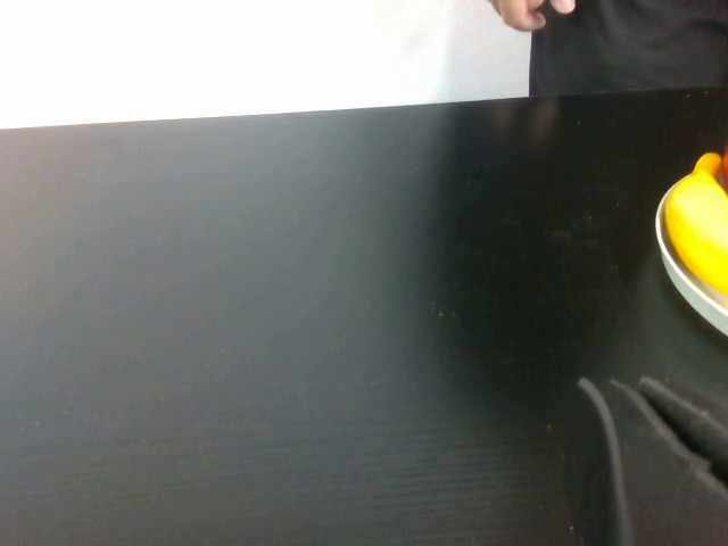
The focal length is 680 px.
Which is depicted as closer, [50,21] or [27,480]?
[27,480]

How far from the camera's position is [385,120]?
0.540 meters

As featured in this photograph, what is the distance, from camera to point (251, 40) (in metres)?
0.636

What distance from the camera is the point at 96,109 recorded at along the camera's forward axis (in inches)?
26.62

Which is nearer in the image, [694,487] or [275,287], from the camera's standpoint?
[694,487]

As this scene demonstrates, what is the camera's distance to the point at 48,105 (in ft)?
2.206

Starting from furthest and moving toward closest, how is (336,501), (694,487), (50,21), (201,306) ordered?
(50,21), (201,306), (336,501), (694,487)

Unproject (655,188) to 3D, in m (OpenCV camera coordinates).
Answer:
(0.181, -0.058, 0.424)

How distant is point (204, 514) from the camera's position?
301 millimetres

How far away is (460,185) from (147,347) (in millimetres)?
224

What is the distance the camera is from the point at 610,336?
0.341 m

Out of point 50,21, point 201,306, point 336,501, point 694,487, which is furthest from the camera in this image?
point 50,21

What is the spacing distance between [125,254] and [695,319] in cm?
34.2

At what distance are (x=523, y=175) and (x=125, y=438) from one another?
11.51 inches

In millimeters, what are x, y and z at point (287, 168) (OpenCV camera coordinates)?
(-54, -84, 508)

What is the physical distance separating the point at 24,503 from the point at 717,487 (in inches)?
12.68

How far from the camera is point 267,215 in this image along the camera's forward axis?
46.7 centimetres

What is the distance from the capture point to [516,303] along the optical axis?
14.55 inches

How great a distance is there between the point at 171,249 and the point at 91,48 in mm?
296

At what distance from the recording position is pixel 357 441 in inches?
12.50

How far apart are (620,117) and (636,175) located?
0.077 meters

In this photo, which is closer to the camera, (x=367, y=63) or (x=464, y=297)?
(x=464, y=297)

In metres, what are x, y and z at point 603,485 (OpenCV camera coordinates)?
(0.031, 0.026, 0.089)
